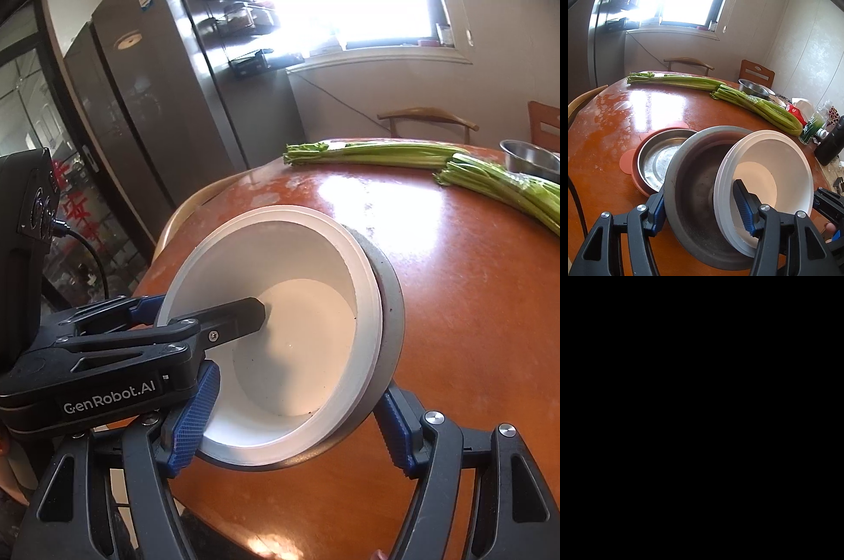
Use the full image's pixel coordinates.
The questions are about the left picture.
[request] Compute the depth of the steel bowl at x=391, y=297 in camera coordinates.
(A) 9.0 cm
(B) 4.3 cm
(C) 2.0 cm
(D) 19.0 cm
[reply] A
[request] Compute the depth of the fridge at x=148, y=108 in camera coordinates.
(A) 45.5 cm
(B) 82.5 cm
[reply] B
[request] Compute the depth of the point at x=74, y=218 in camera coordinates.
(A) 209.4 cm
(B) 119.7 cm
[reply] B
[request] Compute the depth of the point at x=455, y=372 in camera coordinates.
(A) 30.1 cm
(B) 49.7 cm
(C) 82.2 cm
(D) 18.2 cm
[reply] D
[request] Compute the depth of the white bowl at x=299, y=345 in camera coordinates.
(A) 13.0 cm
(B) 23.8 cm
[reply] A
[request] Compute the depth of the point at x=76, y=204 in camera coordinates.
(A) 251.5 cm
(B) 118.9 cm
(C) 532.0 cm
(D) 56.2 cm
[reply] B
